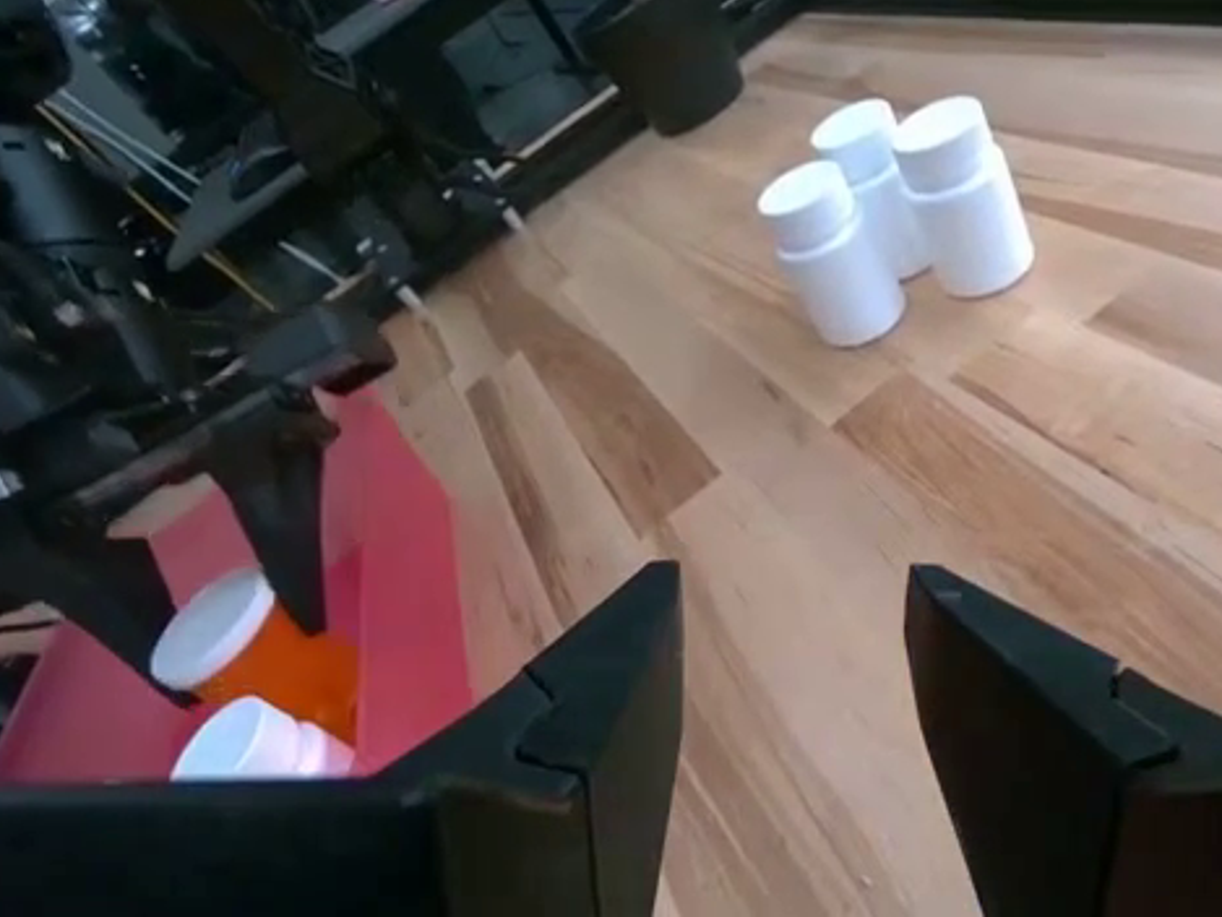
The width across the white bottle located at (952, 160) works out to 3.8 cm.
